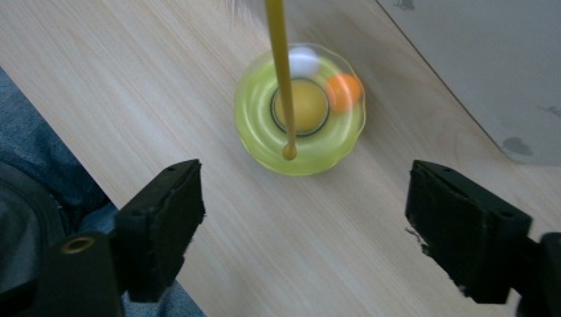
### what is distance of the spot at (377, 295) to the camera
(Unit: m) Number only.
0.234

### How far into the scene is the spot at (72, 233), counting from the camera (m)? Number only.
0.305

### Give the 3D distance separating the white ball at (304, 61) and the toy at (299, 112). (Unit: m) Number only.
0.031

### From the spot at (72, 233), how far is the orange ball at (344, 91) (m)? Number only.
0.316

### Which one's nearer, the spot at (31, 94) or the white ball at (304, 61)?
white ball at (304, 61)

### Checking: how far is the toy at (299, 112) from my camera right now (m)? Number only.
0.175

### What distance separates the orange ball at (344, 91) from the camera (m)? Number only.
0.175

